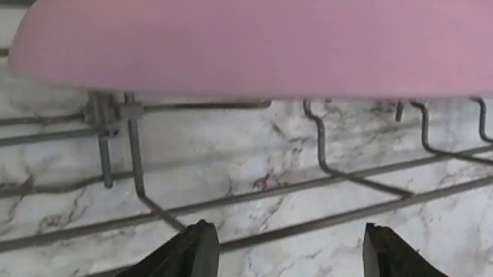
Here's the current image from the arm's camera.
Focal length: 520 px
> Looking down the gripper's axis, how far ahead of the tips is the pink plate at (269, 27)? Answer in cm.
About 0.7 cm along the axis.
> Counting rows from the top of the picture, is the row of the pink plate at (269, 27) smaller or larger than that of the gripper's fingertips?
The row number is smaller for the pink plate at (269, 27).
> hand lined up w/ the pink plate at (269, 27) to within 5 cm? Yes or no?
No.
